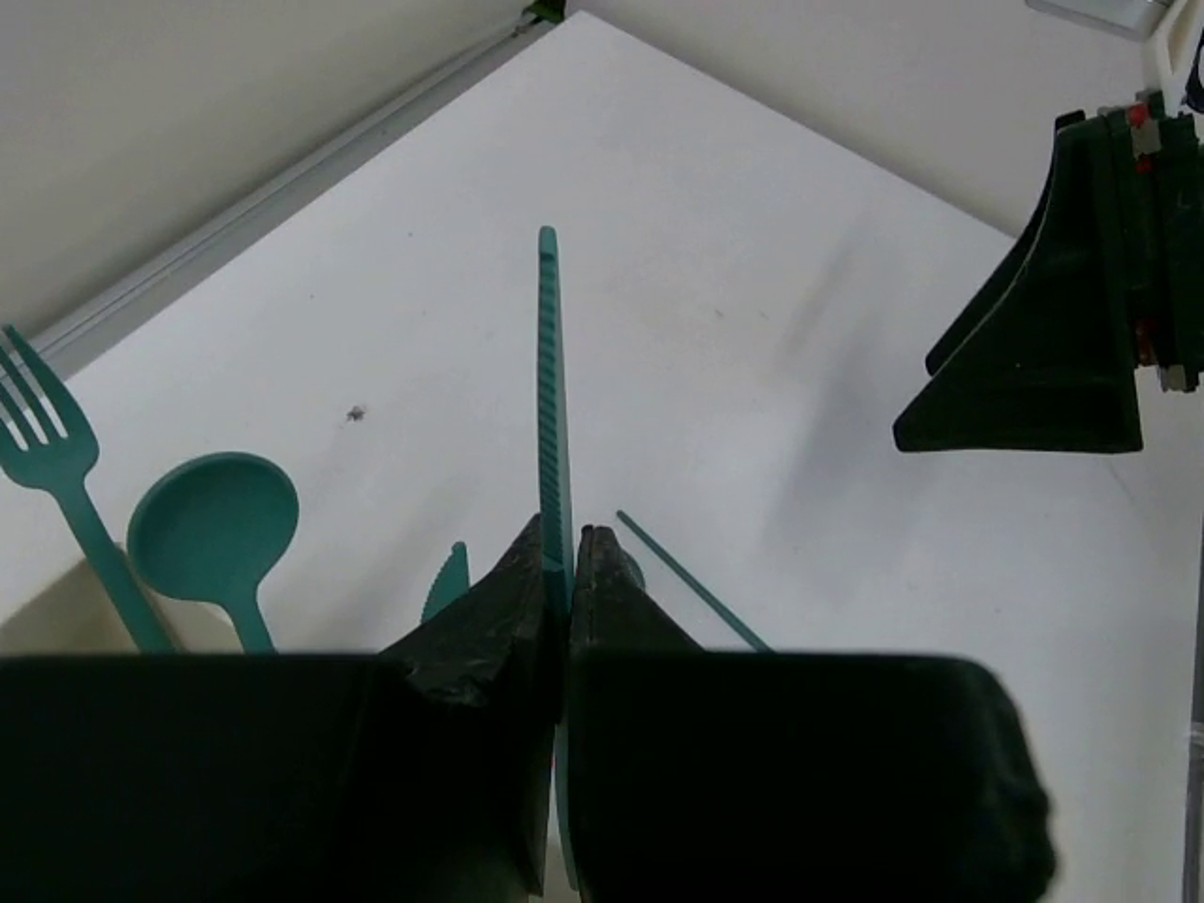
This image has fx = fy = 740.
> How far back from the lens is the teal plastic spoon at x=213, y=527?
18.8 cm
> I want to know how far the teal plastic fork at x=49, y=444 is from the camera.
20.1 cm
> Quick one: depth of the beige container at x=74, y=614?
21.5 cm
